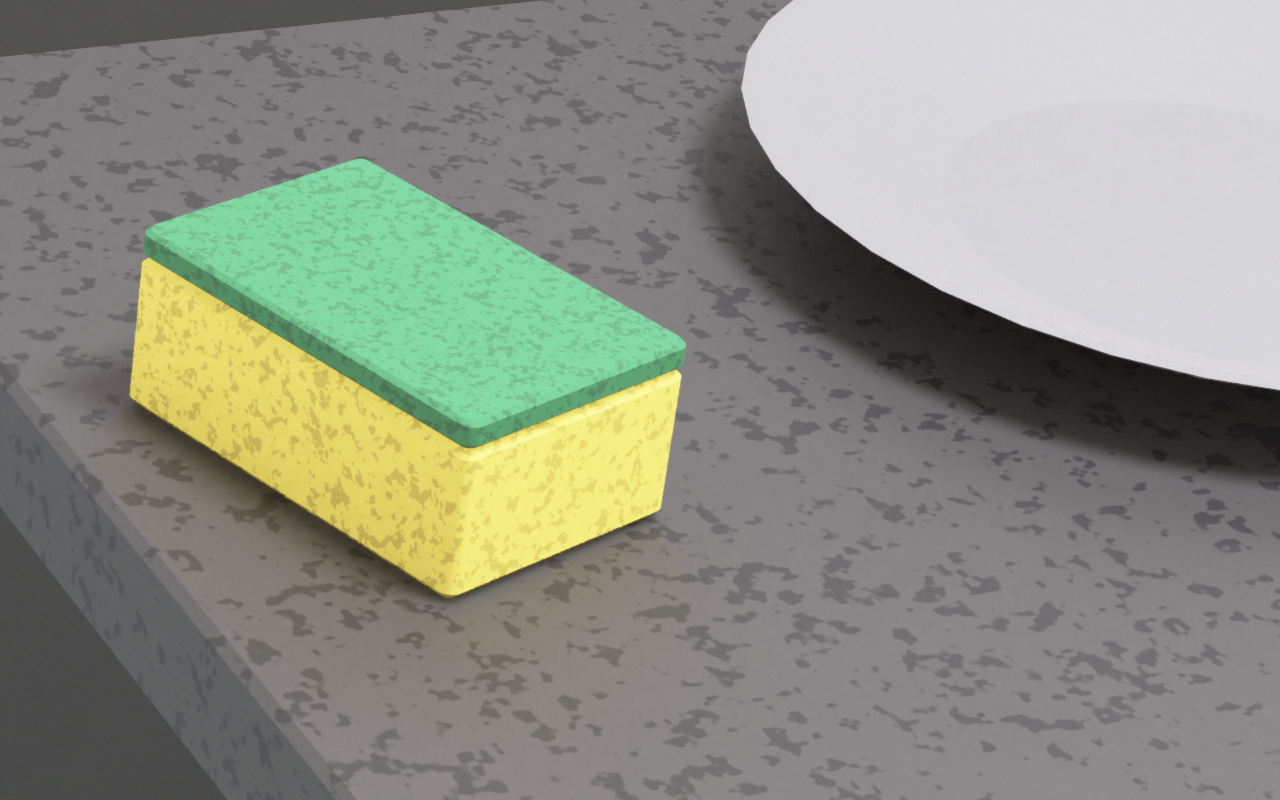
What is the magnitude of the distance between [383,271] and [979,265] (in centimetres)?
16.6

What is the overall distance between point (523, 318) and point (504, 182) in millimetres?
143

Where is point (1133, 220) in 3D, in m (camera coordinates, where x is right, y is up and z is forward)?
(0.110, 0.040, 1.073)

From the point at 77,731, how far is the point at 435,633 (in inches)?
26.98

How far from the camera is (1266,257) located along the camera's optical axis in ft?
3.496

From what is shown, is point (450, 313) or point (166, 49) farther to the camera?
point (166, 49)

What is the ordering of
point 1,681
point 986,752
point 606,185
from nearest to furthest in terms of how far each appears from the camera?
point 986,752 < point 606,185 < point 1,681

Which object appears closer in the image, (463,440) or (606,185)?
(463,440)

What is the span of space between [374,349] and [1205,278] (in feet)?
0.762

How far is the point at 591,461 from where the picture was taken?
2.989ft

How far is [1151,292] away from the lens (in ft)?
3.421

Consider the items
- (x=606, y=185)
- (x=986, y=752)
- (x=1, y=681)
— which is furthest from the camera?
(x=1, y=681)

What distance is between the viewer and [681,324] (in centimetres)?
100.9

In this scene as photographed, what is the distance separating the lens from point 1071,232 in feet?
3.489

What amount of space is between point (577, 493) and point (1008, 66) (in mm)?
254

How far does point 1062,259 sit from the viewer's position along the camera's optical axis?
1051mm

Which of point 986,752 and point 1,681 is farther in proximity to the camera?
point 1,681

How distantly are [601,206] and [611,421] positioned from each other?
5.89 inches

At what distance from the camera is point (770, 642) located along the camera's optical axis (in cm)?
90.1

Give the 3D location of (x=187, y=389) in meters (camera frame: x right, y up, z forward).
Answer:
(-0.088, 0.002, 0.933)

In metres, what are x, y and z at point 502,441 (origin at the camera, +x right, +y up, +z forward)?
(-0.025, -0.008, 0.889)

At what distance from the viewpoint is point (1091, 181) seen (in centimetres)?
108.8

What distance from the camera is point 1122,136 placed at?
111.1 cm
